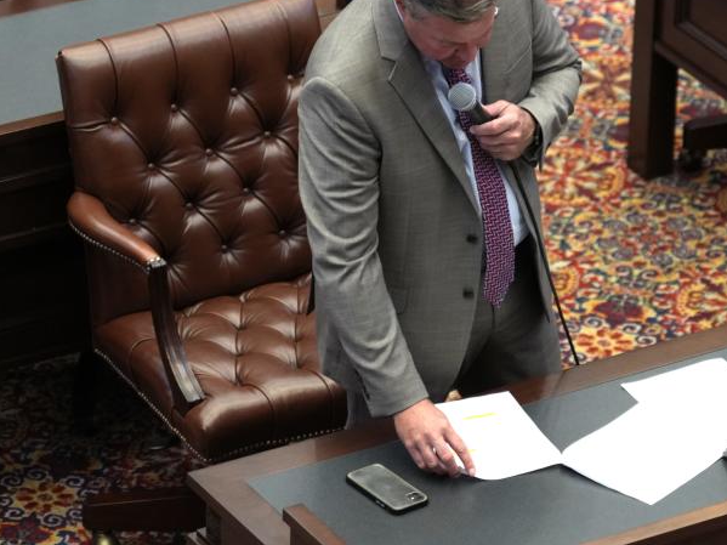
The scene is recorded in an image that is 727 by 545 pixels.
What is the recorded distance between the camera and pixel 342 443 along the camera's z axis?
766 centimetres

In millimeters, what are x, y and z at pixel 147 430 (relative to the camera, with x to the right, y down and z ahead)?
(-567, 414, 10673)

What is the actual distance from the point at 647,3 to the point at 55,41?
2549 millimetres

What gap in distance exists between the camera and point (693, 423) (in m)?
7.74

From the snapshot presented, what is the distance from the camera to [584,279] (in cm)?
1189

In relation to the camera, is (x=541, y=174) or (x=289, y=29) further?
(x=541, y=174)

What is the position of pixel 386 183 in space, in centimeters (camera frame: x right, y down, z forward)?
(4, -17, 759)

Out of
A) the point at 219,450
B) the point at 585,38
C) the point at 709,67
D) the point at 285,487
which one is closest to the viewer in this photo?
the point at 285,487

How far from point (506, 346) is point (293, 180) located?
1745mm

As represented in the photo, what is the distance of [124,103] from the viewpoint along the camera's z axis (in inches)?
378

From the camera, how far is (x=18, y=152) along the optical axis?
377 inches

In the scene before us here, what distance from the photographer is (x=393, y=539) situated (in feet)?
23.1

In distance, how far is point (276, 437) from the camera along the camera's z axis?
921cm

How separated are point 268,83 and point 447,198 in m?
2.30

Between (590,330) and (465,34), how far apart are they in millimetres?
4369

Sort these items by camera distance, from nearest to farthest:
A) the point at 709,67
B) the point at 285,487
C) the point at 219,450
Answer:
the point at 285,487, the point at 219,450, the point at 709,67

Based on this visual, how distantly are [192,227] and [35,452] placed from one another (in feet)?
3.34

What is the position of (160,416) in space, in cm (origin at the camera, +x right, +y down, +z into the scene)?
(-47, 34, 946)

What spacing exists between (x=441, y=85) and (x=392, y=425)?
674mm

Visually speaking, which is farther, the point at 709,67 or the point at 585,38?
the point at 585,38

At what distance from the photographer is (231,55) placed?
9.81 m

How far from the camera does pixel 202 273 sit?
9884 mm
